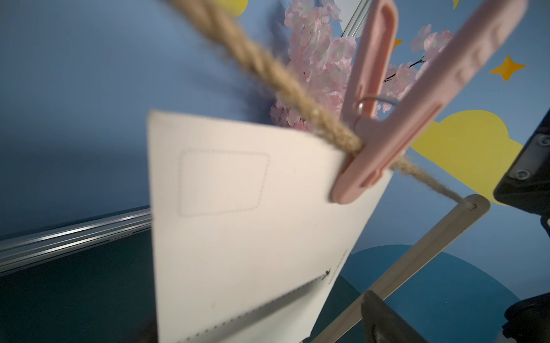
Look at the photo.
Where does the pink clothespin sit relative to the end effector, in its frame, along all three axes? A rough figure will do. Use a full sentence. The arm brings its fingertips to the pink clothespin by translating the gripper 5 cm right, 10 cm up and 0 cm back.
